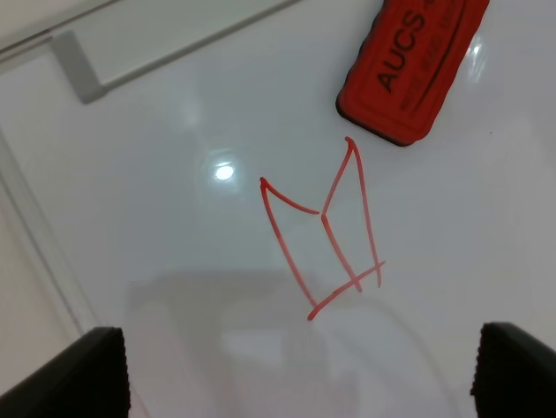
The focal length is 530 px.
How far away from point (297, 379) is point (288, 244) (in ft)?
0.261

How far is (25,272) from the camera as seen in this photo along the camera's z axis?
0.297 meters

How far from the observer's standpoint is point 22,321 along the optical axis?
0.296m

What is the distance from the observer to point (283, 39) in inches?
12.74

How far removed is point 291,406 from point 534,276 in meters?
0.173

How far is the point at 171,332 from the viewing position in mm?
306

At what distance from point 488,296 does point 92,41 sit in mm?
280

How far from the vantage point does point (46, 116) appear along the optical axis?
303mm

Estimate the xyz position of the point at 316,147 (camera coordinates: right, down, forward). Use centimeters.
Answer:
(2.3, -3.7, 32.3)

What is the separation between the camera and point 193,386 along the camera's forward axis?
0.306 m

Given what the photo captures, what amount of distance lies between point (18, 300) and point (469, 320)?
26.3 centimetres

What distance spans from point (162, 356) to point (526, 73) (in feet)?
0.931

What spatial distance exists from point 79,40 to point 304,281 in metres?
0.188

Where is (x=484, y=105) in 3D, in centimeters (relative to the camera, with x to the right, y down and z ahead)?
(13.0, -6.5, 33.9)

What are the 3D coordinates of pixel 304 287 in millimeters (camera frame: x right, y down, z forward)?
(16, 47, 318)

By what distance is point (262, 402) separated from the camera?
1.023 feet

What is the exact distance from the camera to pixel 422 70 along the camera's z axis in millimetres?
313

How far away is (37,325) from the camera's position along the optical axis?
0.975ft
